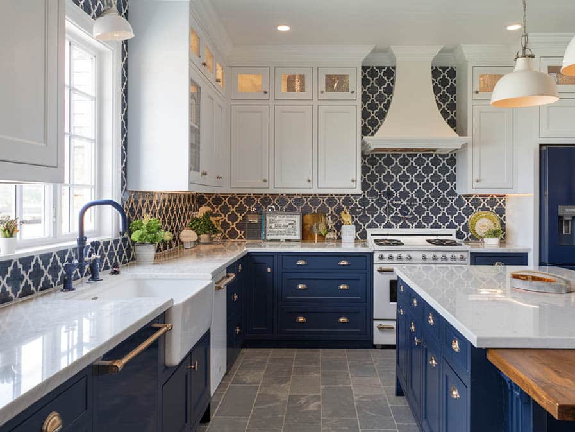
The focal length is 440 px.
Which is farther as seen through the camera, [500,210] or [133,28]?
[500,210]

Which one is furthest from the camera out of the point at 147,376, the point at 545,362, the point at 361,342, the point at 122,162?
the point at 361,342

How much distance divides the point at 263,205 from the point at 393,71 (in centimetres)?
196

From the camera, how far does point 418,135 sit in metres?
4.11

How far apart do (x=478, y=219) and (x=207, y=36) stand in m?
3.13

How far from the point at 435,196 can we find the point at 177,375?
132 inches

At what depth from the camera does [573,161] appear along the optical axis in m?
3.68

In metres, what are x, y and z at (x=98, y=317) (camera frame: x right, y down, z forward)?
(-0.68, 0.37, 1.63)

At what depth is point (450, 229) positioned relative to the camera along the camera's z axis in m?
4.52

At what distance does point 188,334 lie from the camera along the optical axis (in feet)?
6.95

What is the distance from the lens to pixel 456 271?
8.81 feet

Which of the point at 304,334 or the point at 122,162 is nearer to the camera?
the point at 122,162

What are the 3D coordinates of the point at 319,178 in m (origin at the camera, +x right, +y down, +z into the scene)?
(0.32, -0.37, 4.32)

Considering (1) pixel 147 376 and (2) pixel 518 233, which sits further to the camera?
(2) pixel 518 233

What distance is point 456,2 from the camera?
3.26 metres

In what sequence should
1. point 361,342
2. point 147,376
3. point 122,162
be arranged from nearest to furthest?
point 147,376 → point 122,162 → point 361,342

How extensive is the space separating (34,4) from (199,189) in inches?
78.5

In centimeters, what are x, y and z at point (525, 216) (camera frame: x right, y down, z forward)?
(223, 1, 400)

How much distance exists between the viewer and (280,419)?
8.78 ft

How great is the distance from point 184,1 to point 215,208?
7.09 feet

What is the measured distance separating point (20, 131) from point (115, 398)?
0.91 m

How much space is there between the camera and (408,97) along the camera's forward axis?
4219 mm

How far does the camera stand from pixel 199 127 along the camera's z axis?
3407 millimetres
